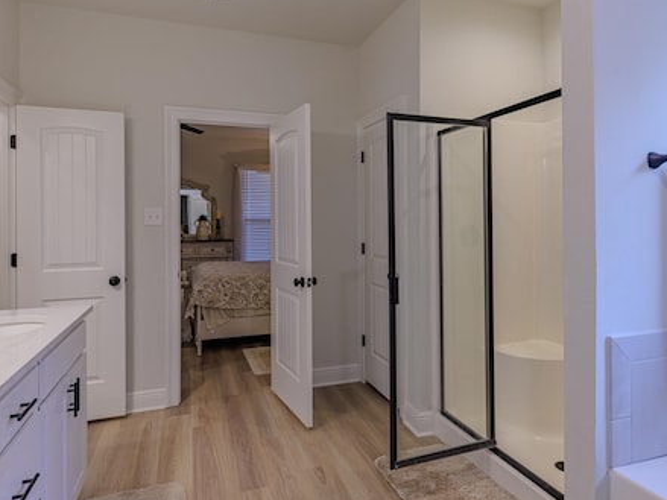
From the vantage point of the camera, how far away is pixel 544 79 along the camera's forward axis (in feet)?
9.58

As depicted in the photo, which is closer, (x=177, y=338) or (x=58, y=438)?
(x=58, y=438)

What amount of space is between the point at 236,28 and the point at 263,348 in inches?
118

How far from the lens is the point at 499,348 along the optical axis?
8.52 ft

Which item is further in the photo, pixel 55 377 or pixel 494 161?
pixel 494 161

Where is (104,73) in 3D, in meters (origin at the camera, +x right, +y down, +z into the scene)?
(-1.59, -1.23, 3.02)

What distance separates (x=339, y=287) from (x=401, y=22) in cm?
203

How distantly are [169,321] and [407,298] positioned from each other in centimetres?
171

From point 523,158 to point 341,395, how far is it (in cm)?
212

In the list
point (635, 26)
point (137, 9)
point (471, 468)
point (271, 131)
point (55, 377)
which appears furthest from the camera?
point (271, 131)

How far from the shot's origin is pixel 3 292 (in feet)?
9.14

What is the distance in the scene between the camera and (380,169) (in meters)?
3.23

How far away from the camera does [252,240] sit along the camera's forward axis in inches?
284

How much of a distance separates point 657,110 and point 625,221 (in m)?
0.36

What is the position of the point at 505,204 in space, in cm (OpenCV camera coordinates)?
(102, -28, 263)

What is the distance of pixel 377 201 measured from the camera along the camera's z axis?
3332 mm

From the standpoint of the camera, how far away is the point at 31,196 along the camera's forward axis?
9.27 feet

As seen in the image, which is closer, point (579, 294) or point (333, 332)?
point (579, 294)

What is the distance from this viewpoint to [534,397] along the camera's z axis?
8.14 feet

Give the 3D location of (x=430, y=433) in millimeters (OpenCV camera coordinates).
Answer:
(576, 1077, 2701)

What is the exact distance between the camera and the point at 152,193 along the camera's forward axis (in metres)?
3.15

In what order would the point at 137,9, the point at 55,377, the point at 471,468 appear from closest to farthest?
the point at 55,377, the point at 471,468, the point at 137,9

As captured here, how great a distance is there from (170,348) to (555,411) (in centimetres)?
247
